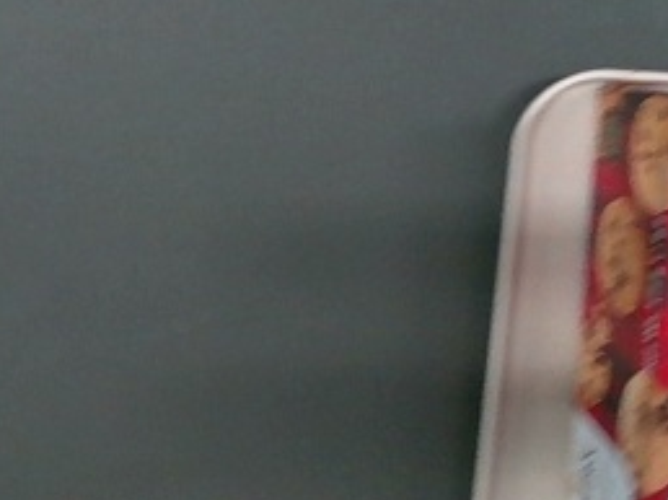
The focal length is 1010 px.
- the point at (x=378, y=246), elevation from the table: 0.00 meters
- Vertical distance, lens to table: 0.42 meters
